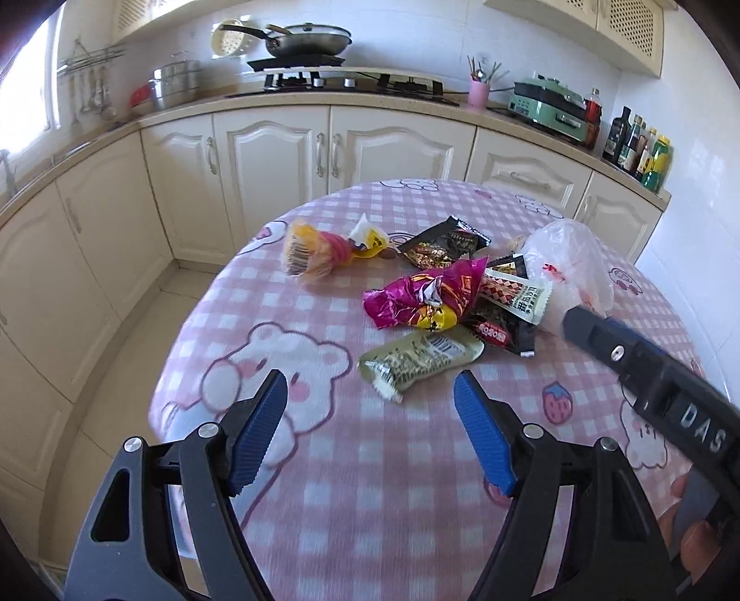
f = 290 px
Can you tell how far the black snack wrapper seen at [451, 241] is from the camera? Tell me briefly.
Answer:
About 246 mm from the camera.
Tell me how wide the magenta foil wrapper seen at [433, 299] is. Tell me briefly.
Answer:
About 37 mm across.
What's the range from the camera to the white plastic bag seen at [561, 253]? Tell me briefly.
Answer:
I'd estimate 190 mm.
